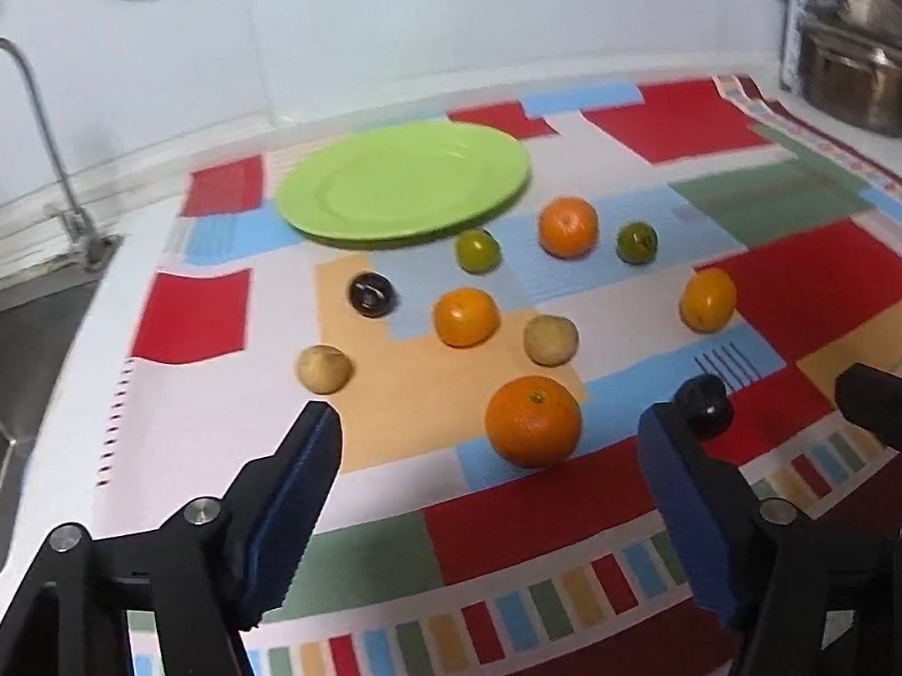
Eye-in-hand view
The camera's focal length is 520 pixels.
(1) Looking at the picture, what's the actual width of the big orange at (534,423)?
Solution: 4.0 cm
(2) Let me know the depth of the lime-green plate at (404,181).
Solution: 44.2 cm
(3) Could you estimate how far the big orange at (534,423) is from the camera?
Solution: 20.2 cm
